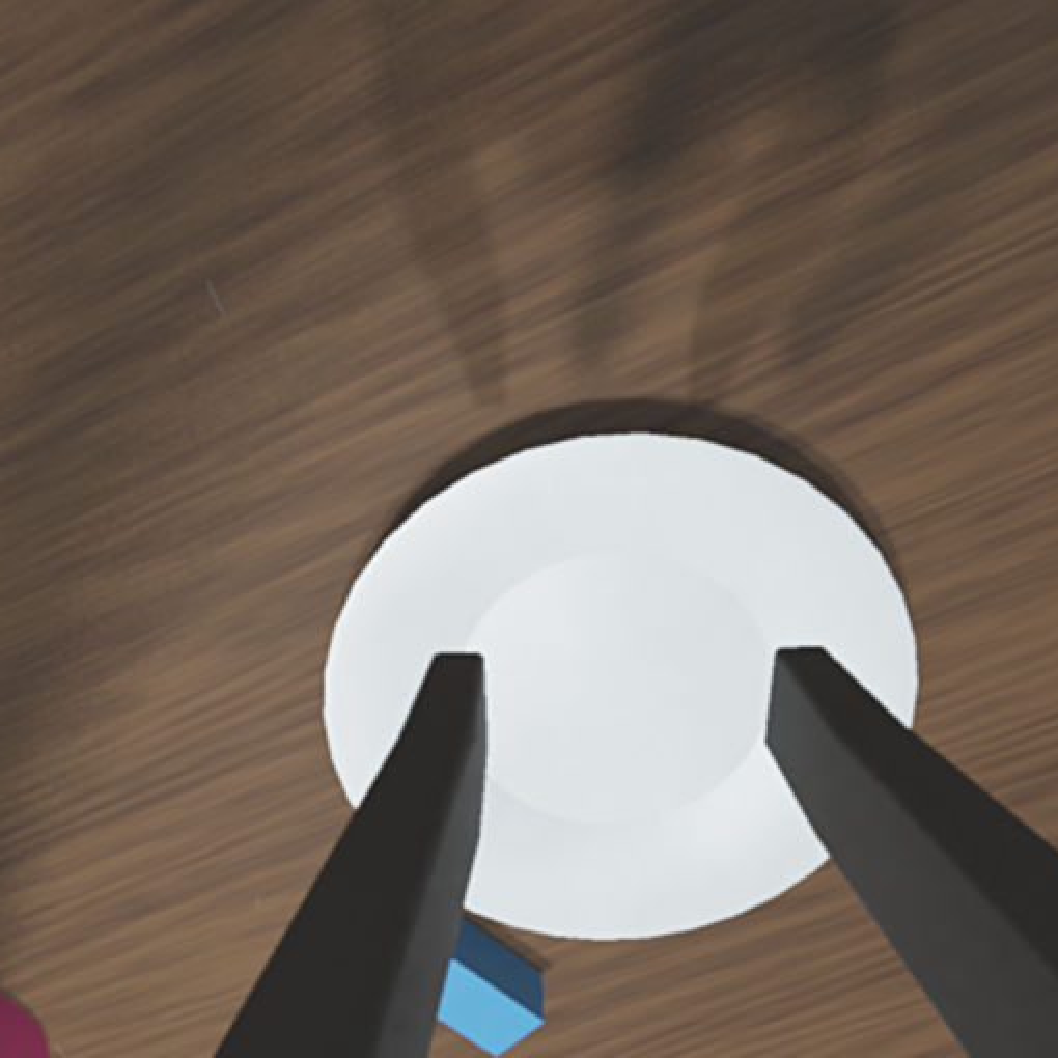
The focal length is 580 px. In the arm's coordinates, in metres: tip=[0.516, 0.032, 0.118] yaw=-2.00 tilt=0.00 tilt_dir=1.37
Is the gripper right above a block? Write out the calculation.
Block: at (490, 992)
Where the gripper would land: (583, 524)
Error right in the picture ≈ -0.038 m
Error up in the picture ≈ -0.205 m
Picture right, in the arm's axes = (cos(yaw), sin(yaw)) = (cos(-2.00), sin(-2.00)) = (-0.416, -0.909)
Picture up, in the arm's axes = (-sin(yaw), cos(yaw)) = (0.909, -0.416)
Move = error right · picture right + error up · picture up = -0.038 · (-0.416, -0.909) + (-0.205) · (0.909, -0.416) = (-0.171, 0.120) m
New position = tip + move = (0.516, 0.032) + (-0.171, 0.120) = (0.345, 0.152) m
Distance to move = √((-0.171)² + 0.120²) = 0.209 m
Lined up (within 0.02 m)? 0.209 ≥ 0.02, so no
